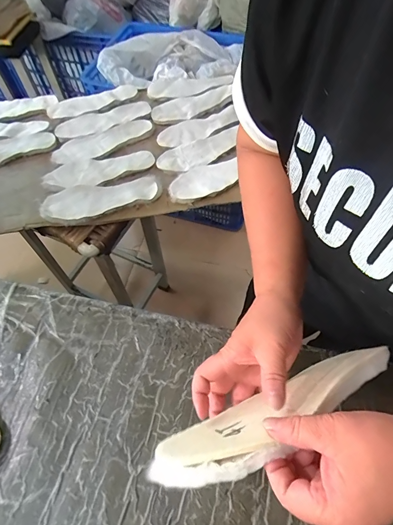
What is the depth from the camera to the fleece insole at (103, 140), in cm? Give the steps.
Edge pixels: (51, 159), (153, 127)
Actual span across the line of sight ≈ 27.8 cm
Apparent span = √((153 − 51)² + (159 − 127)²) = 107 px
Focal length ≈ 330 px
Distance = focal length × actual span ÷ apparent span = 330 × 27.8 ÷ 107 = 85.7 cm
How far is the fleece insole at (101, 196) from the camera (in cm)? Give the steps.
Edge pixels: (39, 209), (162, 191)
Actual span across the line of sight ≈ 28.8 cm
Apparent span = √((162 − 39)² + (209 − 191)²) = 124 px
Distance = focal length × actual span ÷ apparent span = 330 × 28.8 ÷ 124 = 76.6 cm
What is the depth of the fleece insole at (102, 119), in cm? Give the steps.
Edge pixels: (54, 133), (151, 109)
Actual span across the line of sight ≈ 27.9 cm
Apparent span = √((151 − 54)² + (133 − 109)²) = 100 px
Distance = focal length × actual span ÷ apparent span = 330 × 27.9 ÷ 100 = 92.1 cm
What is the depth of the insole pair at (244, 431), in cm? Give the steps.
Edge pixels: (147, 479), (389, 359)
Actual span across the line of sight ≈ 25.1 cm
Apparent span = √((389 − 147)² + (479 − 359)²) = 270 px
Distance = focal length × actual span ÷ apparent span = 330 × 25.1 ÷ 270 = 30.7 cm
